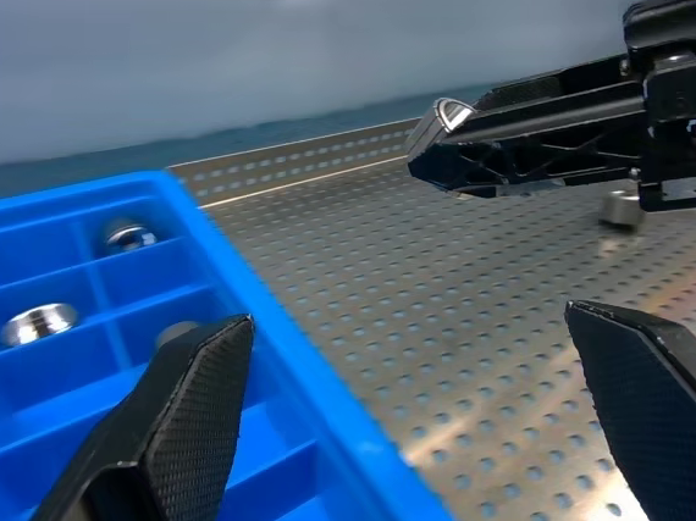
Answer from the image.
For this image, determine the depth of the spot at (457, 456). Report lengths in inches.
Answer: Roughly 10.5 in.
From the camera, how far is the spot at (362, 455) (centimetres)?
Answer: Roughly 16.3 cm.
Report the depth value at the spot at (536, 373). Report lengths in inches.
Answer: Roughly 12.3 in.
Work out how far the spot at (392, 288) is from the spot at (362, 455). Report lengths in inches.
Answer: Roughly 9.8 in.
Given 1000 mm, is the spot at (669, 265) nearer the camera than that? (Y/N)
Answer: Y.
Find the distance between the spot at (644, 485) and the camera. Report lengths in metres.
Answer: Roughly 0.077 m.
